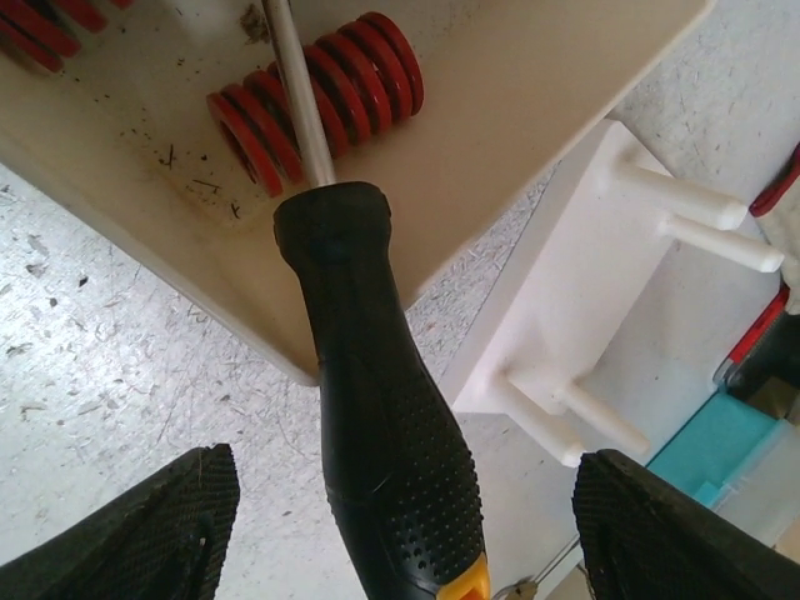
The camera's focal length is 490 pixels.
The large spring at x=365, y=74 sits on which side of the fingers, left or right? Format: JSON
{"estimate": "left"}
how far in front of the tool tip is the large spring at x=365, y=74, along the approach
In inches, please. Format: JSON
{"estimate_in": 2.6}
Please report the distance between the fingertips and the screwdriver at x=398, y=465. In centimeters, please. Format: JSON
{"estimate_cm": 1.1}
